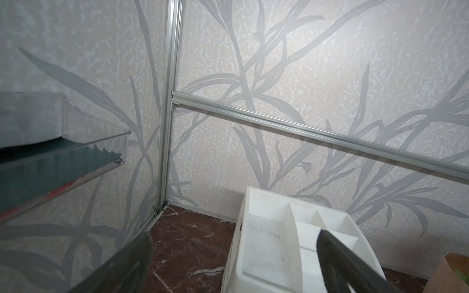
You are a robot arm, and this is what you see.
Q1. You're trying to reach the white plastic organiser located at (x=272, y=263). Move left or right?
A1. Looks like right.

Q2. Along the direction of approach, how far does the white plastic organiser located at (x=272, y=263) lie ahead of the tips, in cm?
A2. Looks like 10.5 cm.

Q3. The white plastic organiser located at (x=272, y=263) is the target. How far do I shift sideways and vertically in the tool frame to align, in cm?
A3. Shift 6.8 cm right and 21.0 cm down.

